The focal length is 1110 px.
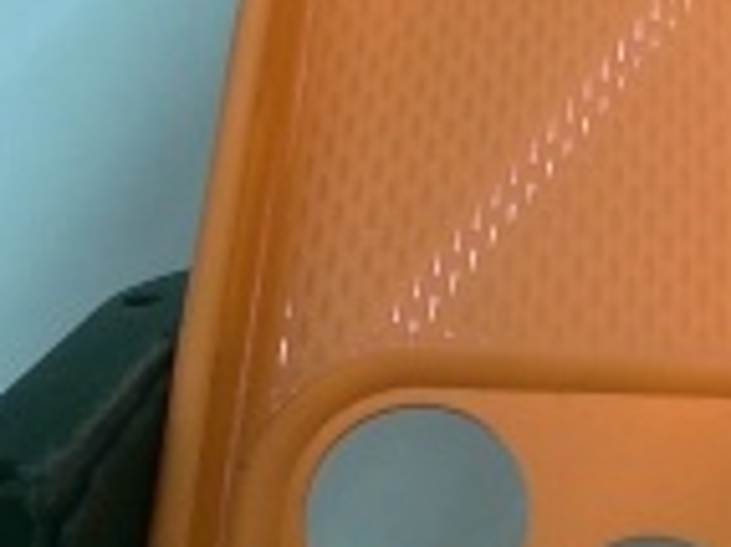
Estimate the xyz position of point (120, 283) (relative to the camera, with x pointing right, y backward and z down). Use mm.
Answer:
(-37, -182, 1)

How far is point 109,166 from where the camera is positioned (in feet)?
0.618

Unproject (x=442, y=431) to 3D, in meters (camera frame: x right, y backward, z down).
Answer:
(0.012, -0.168, 0.024)

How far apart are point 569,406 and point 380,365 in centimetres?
1.5

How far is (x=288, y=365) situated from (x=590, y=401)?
2.3cm

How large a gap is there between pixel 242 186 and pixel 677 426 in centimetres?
3.8

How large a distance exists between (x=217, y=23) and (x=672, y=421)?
0.132 m

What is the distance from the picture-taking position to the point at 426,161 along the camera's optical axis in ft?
0.306

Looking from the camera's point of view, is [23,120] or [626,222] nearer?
[626,222]

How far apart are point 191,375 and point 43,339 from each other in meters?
0.105

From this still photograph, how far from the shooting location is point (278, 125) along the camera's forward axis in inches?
3.70

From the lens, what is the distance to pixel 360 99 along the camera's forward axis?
96mm

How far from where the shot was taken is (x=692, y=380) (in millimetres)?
84

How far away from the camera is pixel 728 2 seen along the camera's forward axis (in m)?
0.096

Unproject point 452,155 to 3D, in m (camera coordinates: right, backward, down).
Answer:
(0.008, -0.093, -0.010)

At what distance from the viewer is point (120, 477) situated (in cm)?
7.7

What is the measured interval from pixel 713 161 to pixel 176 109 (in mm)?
117

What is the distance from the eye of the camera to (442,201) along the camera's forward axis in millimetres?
92

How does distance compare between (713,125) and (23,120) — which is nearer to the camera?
(713,125)

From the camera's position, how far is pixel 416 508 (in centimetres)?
16.5
